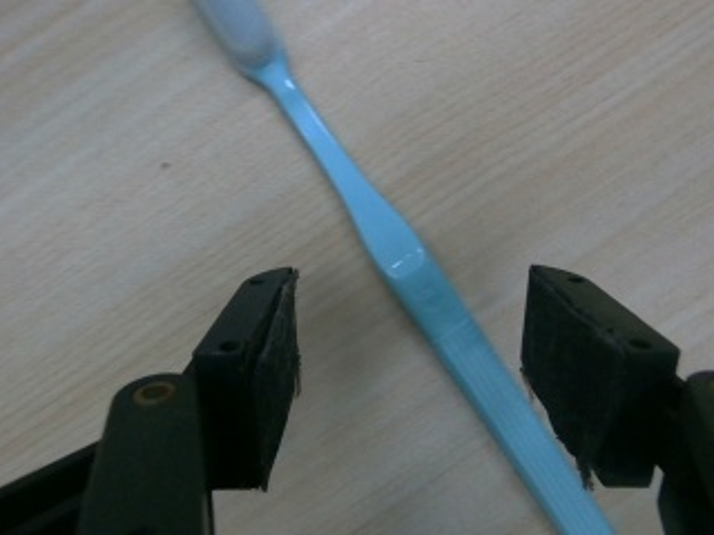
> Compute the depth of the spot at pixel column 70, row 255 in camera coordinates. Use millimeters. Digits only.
118
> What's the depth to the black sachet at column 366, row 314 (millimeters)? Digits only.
Can't see any black sachet.
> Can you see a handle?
Yes.
